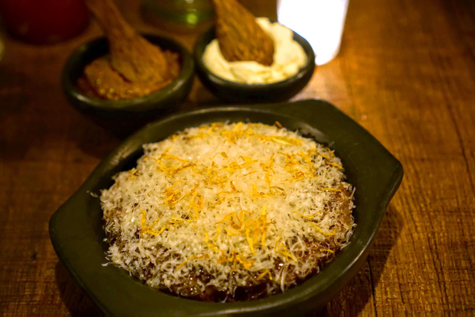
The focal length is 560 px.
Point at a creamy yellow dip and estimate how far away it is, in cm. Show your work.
Pixel: (254, 69)
Edges: (207, 68), (303, 51)
Span in the image = sqrt((303 - 207)**2 + (68 - 51)**2) = 97 px
True span ~ 6.7 cm
Distance from the camera = focal length * true span / span in the image = 560 * 6.7 / 97 = 38.7 cm
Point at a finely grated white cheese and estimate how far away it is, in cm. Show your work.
Pixel: (229, 211)
Edges: (106, 225), (351, 198)
Span in the image = sqrt((351 - 106)**2 + (225 - 198)**2) = 246 px
True span ~ 12.5 cm
Distance from the camera = focal length * true span / span in the image = 560 * 12.5 / 246 = 28.5 cm
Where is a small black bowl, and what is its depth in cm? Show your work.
Pixel: (131, 105)
Edges: (61, 83), (191, 84)
Span in the image = sqrt((191 - 61)**2 + (84 - 83)**2) = 130 px
True span ~ 8.4 cm
Distance from the camera = focal length * true span / span in the image = 560 * 8.4 / 130 = 36.2 cm
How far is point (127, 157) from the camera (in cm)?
32.4
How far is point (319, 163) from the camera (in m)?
0.308
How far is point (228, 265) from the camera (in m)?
0.270
